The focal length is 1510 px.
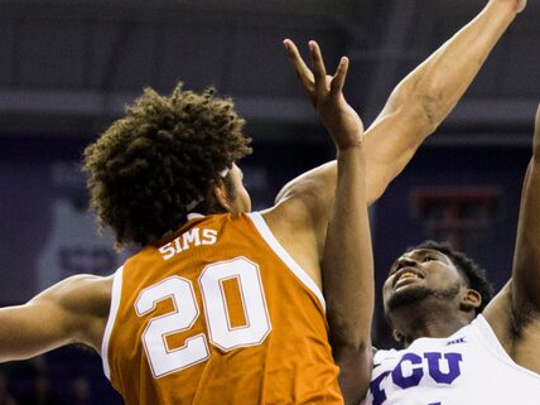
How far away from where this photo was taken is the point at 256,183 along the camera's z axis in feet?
70.3

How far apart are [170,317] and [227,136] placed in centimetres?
48

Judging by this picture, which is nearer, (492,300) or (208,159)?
(208,159)

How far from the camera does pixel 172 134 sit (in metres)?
3.67

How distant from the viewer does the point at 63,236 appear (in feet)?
68.1

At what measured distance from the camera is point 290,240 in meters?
3.65

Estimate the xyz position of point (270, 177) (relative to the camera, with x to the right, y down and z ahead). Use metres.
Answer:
(0.01, -0.36, 21.46)

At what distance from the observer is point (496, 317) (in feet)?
14.4

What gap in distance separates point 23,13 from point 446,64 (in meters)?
15.1

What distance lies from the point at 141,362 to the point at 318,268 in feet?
1.60

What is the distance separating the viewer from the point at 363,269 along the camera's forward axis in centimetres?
361

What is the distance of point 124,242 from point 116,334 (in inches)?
11.5

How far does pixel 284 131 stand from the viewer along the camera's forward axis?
21191 mm

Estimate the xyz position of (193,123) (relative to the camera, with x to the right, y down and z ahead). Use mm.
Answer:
(-187, -195, 3693)

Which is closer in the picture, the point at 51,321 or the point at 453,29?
the point at 51,321

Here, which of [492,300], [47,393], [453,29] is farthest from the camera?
[453,29]

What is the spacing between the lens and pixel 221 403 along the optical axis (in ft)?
11.2

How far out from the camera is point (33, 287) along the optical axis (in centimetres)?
2052

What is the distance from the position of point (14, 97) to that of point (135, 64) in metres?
1.64

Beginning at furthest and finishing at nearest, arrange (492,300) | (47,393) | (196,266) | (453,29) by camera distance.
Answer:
1. (453,29)
2. (47,393)
3. (492,300)
4. (196,266)

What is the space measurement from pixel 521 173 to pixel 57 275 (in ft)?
22.5

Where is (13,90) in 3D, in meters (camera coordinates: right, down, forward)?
(-3.36, -1.47, 19.59)

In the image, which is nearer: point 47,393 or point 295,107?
point 47,393
